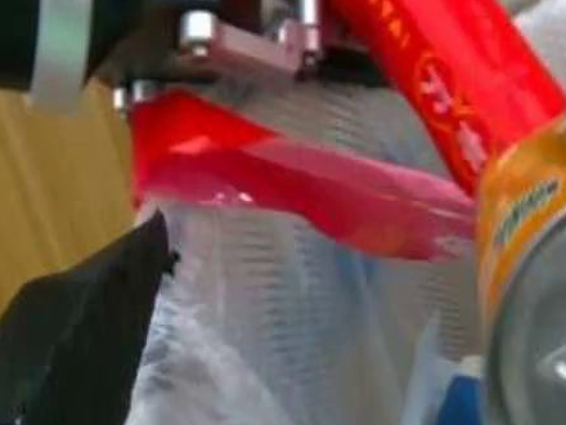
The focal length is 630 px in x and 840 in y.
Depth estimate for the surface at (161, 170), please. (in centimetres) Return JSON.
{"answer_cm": 20.0}

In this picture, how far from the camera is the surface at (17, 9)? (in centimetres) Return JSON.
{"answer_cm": 18.0}

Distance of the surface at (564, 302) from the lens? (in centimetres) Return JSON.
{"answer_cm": 12.6}

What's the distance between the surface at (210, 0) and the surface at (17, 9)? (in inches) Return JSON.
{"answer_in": 2.1}

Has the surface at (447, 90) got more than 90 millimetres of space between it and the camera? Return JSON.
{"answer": true}

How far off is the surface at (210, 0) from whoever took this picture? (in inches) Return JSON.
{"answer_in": 6.8}

